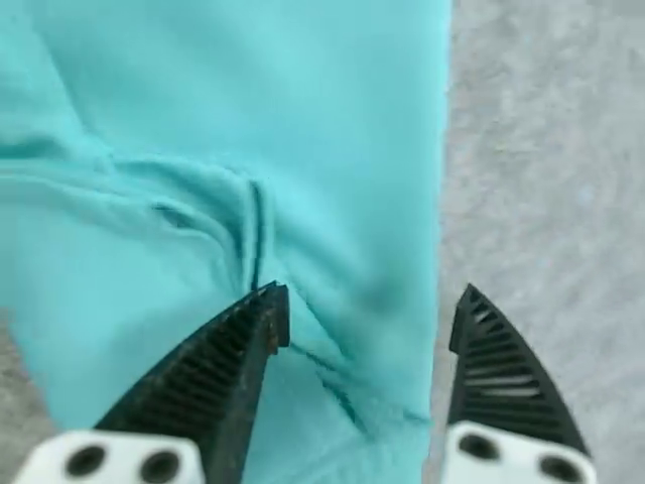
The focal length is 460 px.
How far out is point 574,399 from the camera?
0.211 metres

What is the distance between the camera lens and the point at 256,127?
0.409 ft

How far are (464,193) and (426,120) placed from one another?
1.19 inches

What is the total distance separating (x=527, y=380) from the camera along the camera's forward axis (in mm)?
90

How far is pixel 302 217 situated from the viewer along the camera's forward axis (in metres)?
0.134

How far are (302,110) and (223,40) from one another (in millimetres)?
26

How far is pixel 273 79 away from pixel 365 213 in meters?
0.046

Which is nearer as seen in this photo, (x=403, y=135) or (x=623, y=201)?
(x=403, y=135)

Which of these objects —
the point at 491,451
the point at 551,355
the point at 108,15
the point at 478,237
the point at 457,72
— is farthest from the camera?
the point at 551,355

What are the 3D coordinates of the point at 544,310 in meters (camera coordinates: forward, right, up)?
(0.182, 0.090, -0.029)

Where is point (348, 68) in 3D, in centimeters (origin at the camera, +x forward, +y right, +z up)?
(12.3, 0.8, 4.5)

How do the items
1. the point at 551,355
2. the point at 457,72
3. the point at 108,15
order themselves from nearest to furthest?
the point at 108,15
the point at 457,72
the point at 551,355

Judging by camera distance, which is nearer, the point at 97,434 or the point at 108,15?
the point at 97,434

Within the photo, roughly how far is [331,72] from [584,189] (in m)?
0.102

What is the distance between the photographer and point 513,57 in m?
0.135

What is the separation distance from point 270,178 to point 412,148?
43 millimetres

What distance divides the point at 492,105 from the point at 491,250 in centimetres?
5.1

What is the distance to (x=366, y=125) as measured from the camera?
5.04 inches

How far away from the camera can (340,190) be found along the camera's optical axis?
0.133 metres

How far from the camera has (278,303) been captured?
123 millimetres

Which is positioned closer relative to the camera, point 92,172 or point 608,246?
point 92,172

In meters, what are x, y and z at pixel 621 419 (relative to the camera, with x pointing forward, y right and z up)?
(0.227, 0.151, -0.091)

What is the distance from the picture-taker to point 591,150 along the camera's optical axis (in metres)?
0.157
